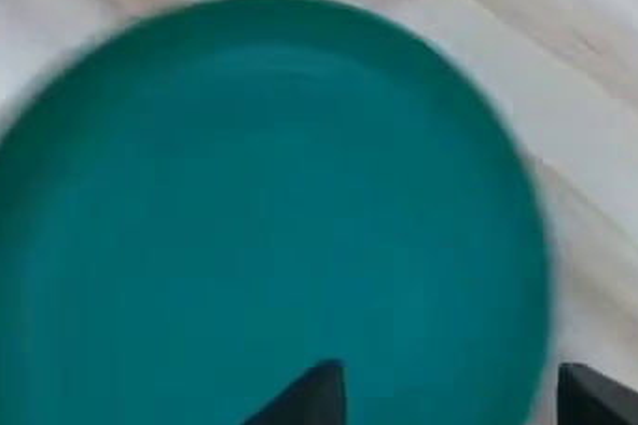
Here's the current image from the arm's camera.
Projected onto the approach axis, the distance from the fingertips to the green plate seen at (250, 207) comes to 172 millimeters.
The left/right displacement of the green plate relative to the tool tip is 81 millimeters left.
